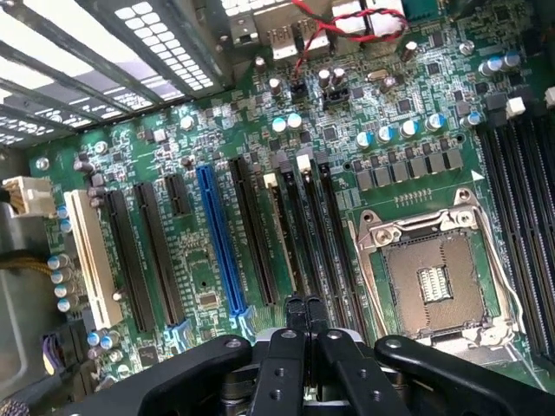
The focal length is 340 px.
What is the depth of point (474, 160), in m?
0.195
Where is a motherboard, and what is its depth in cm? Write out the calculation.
Location: (334, 184)
Opposite edges: (55, 195), (492, 195)
Apparent span = 492 - 55 = 437 px
True span ≈ 26.9 cm
Depth = focal length · true span / apparent span = 340 · 26.9 / 437 = 20.9 cm
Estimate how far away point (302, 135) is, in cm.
20.4
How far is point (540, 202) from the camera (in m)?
0.188
